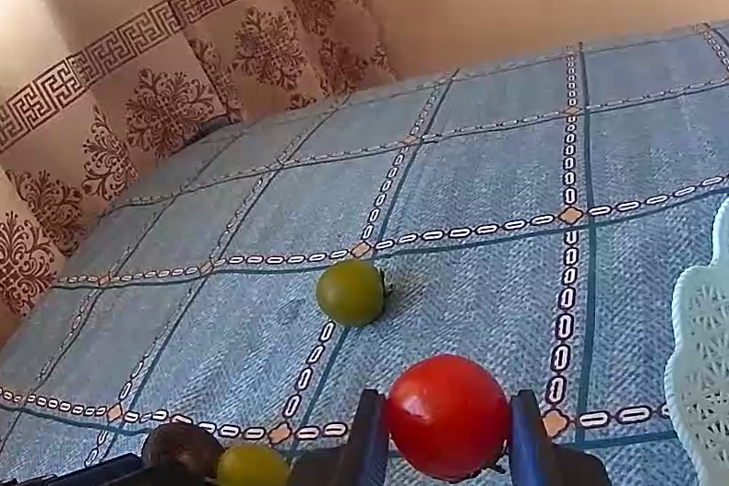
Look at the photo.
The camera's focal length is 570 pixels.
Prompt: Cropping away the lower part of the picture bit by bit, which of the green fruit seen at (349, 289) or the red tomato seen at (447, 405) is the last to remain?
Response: The green fruit.

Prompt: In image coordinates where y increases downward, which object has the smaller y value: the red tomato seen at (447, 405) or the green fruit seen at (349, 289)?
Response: The green fruit.

